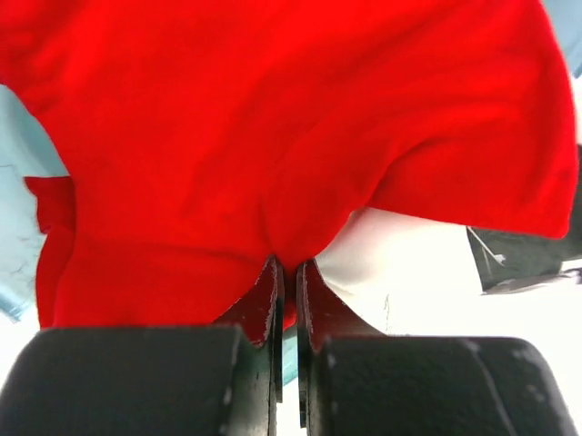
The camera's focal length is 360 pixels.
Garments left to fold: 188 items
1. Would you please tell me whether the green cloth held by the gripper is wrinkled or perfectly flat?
The cloth is red, and it's wrinkled.
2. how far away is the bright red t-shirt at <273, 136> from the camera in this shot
0.163m.
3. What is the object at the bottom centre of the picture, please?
A black two-fingered gripper
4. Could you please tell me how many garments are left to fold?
188 items
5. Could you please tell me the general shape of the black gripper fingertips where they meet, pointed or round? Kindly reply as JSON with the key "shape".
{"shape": "pointed"}
